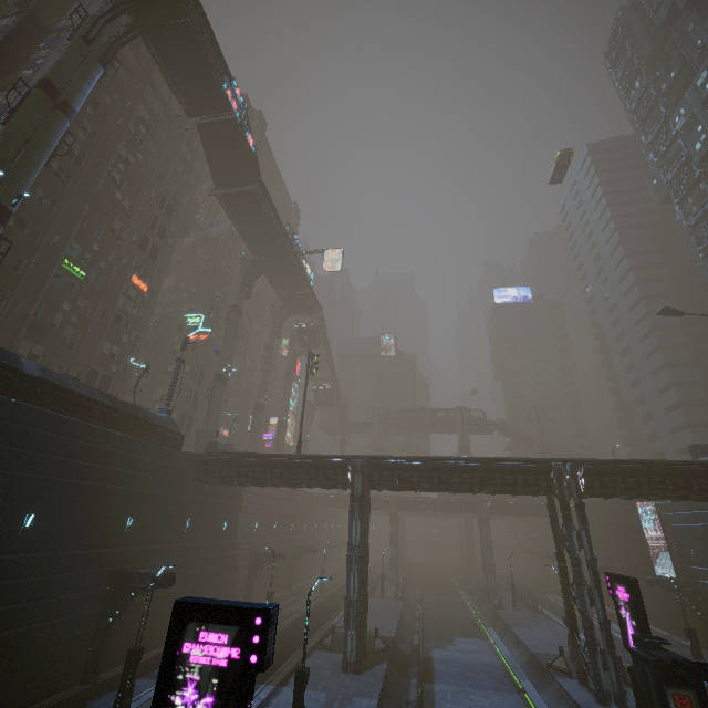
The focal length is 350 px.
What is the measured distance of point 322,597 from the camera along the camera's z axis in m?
40.8

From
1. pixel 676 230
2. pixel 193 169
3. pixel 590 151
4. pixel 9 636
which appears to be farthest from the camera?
pixel 590 151

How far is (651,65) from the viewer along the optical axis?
53406mm

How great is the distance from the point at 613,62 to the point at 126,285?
81350mm

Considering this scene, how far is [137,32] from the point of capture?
26375 mm

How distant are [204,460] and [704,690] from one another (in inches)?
1129

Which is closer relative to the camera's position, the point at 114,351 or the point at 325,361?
the point at 114,351

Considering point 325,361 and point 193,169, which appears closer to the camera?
point 193,169

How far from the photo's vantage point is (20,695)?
1520 centimetres

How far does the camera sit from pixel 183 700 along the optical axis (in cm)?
717

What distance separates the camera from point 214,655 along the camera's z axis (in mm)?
7414

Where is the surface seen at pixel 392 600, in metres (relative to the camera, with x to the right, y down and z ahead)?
(4.48, 28.92, 41.59)

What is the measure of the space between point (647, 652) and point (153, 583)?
71.7 feet

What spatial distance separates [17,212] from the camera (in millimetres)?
24516

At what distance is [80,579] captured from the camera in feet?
58.4

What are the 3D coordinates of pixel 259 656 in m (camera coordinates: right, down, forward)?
(-1.92, 6.14, 7.19)

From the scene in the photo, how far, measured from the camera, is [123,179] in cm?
3381

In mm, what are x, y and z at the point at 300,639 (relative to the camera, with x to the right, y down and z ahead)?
(-3924, 20915, 25891)

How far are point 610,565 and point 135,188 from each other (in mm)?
66225

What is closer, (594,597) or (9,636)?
(9,636)

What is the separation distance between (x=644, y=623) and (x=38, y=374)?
30.5 meters

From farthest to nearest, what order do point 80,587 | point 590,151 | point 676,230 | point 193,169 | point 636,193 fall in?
point 590,151
point 636,193
point 676,230
point 193,169
point 80,587

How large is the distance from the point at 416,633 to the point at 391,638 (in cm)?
448
